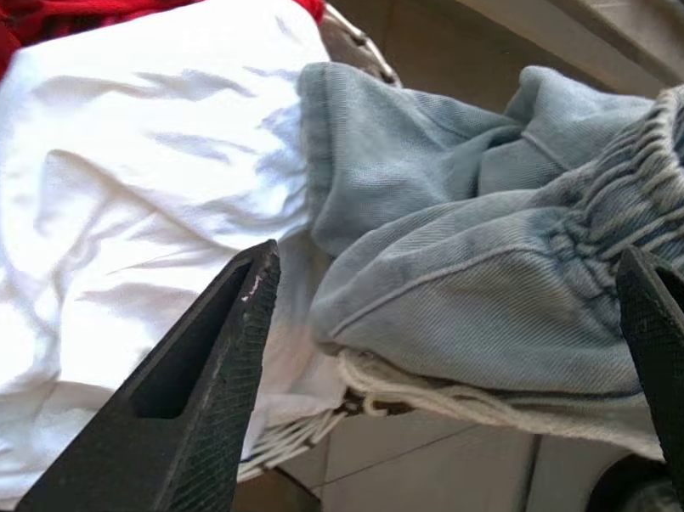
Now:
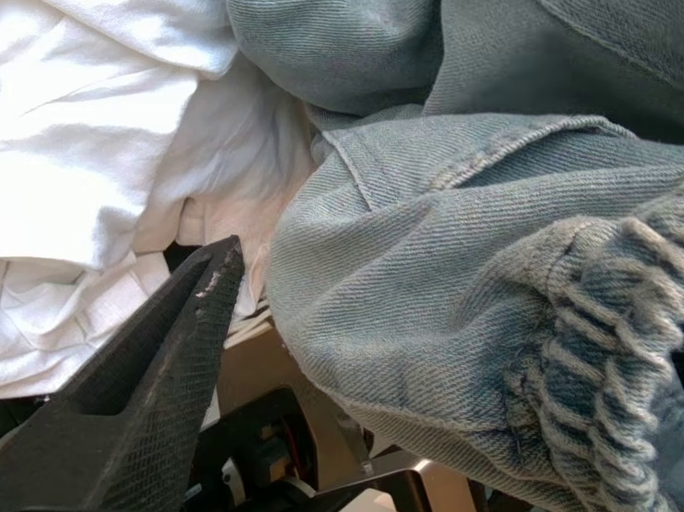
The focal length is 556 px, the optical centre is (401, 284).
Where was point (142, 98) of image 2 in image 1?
[195, 269]
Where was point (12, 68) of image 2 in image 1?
[108, 242]
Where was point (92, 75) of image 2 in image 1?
[164, 250]
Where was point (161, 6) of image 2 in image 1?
[225, 208]
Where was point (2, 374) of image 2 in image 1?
[19, 486]
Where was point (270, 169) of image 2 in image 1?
[282, 330]
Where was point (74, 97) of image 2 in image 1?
[147, 265]
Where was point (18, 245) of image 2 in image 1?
[75, 373]
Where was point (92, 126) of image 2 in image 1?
[154, 287]
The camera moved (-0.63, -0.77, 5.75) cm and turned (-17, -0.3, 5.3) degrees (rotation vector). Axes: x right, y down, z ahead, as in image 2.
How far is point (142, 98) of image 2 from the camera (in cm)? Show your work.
Match in image 1: (195, 269)
Lens distortion: small
Corrected for the turn = (195, 269) rotated by (17, 0.3, -5.3) degrees = (180, 118)
Shift in x = 180 - 142 = 38 px
Pixels from centre = 180 - 401 = -221 px
Depth = (focal length * move right - pixels from centre * move ahead) / shift = (556 * (-0.63) - (-221) * 5.75) / 38 = (-350.28 - (-1270.75)) / 38 = 920.47 / 38 = 24.2 cm
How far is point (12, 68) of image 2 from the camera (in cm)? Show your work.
Match in image 1: (108, 242)
Lens distortion: small
Corrected for the turn = (108, 242) rotated by (17, 0.3, -5.3) degrees = (83, 98)
Shift in x = 83 - 12 = 71 px
Pixels from centre = 83 - 401 = -318 px
Depth = (focal length * move right - pixels from centre * move ahead) / shift = (556 * (-0.63) - (-318) * 5.75) / 71 = (-350.28 - (-1828.5)) / 71 = 1478.22 / 71 = 20.8 cm
